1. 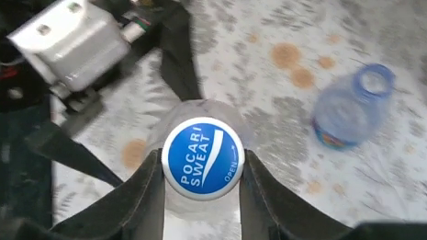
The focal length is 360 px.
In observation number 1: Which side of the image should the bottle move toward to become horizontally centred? left
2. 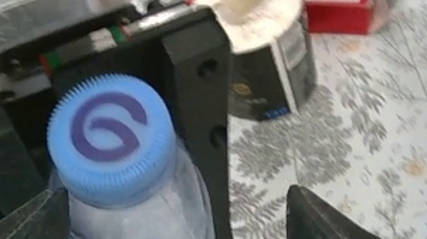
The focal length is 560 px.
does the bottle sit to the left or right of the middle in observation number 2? left
